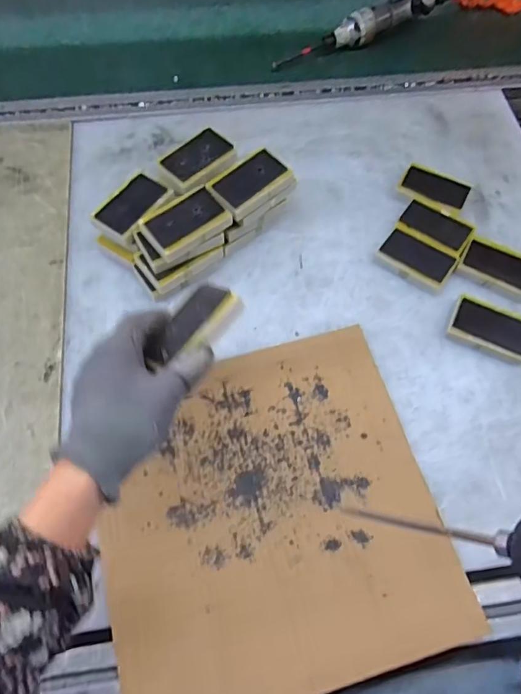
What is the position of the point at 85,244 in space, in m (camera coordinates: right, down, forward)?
(-0.200, -0.118, 0.554)

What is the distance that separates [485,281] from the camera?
1.752 ft

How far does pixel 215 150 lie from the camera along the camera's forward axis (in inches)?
21.81

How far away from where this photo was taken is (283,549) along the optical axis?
1.360 ft

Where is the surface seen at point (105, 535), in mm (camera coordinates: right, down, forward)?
(-134, 163, 417)

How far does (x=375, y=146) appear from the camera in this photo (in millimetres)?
634

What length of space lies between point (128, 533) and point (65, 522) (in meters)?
0.158

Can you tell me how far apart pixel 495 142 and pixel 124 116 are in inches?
19.15

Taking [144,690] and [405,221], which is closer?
[144,690]

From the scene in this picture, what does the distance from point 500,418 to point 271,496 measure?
238mm

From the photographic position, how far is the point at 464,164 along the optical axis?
0.622 meters

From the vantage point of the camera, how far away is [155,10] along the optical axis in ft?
2.459

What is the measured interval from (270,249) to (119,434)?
13.08 inches

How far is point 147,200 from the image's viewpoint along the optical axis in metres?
0.519

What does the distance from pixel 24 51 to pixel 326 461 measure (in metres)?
0.702

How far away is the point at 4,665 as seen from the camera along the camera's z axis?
25.5 centimetres

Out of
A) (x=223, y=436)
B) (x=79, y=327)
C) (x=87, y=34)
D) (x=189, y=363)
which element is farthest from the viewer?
(x=87, y=34)

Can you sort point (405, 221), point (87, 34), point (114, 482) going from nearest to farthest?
point (114, 482) → point (405, 221) → point (87, 34)

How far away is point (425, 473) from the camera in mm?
450

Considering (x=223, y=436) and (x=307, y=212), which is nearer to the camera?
(x=223, y=436)

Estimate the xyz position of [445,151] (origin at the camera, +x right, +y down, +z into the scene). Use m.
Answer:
(0.238, -0.253, 0.630)

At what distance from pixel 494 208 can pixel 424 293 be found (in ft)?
0.541
